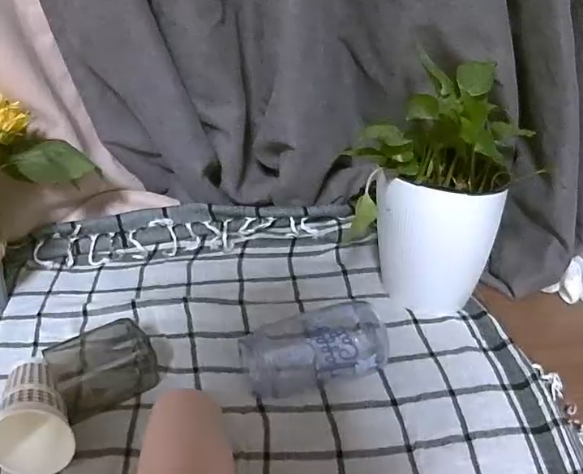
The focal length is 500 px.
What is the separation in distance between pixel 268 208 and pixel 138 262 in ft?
0.619

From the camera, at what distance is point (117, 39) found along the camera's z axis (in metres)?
0.520

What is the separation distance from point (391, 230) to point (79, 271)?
0.408 m

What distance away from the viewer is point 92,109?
650 millimetres

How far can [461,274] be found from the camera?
522 millimetres

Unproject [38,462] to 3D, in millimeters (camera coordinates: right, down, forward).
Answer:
(-209, 178, 342)

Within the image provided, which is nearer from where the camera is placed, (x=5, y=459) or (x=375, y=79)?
(x=5, y=459)

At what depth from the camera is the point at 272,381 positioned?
1.324ft

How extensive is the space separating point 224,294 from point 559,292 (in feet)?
1.451

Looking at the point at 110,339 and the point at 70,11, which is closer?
the point at 110,339

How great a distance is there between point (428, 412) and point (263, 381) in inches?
6.10

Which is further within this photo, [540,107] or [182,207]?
[182,207]

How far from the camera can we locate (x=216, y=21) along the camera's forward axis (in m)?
0.551

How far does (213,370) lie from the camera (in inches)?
18.35

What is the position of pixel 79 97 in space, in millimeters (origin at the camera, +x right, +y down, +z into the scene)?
(-282, -210, 640)

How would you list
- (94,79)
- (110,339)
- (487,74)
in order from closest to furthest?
(110,339) < (487,74) < (94,79)

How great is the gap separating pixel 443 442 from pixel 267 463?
154 millimetres

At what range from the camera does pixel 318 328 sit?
420mm

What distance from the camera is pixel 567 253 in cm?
55.1

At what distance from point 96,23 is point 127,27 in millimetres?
41

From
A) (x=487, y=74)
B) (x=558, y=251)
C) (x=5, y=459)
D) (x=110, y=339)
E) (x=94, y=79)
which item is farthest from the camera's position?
(x=94, y=79)

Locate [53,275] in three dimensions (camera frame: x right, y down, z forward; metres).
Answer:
(-0.322, 0.041, 0.626)

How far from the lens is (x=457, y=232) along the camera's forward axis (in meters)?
0.487
